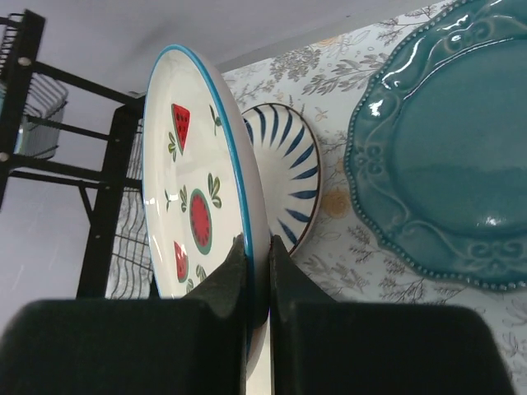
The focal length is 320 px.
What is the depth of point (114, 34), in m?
0.508
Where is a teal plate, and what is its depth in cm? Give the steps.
Pixel: (436, 158)
Endpoints: (435, 17), (435, 278)
Apparent size = 278 − 17 = 261 px
True size ≈ 19.3 cm
Depth = focal length × true size ÷ apparent size = 320 × 19.3 ÷ 261 = 23.7 cm
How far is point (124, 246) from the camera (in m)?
0.634
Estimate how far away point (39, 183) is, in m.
0.710
